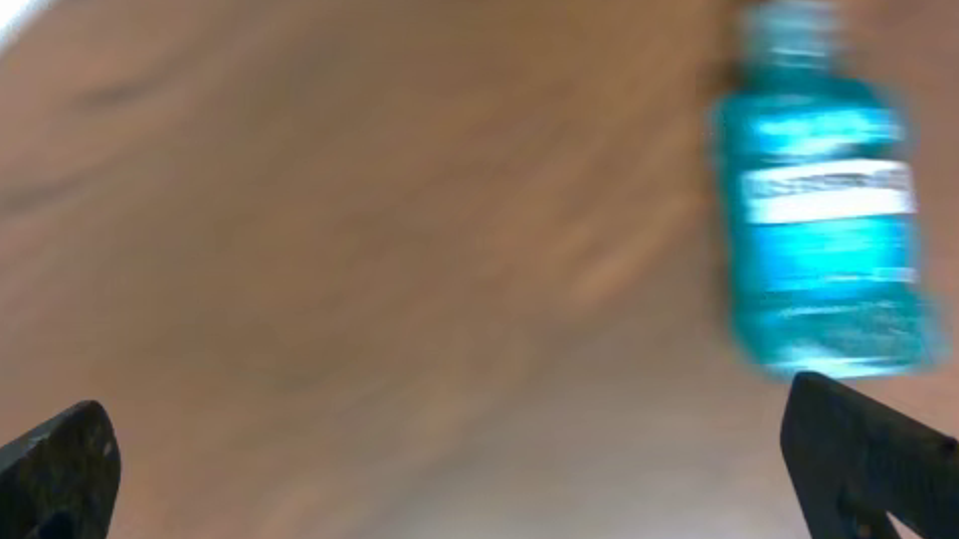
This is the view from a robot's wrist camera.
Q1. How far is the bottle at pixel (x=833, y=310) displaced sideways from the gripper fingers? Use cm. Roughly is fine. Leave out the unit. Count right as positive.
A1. 18

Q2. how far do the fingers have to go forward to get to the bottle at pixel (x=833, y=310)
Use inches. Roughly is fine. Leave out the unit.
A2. 7

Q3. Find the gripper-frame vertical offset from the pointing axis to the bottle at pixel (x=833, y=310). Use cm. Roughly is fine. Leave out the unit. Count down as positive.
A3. 9

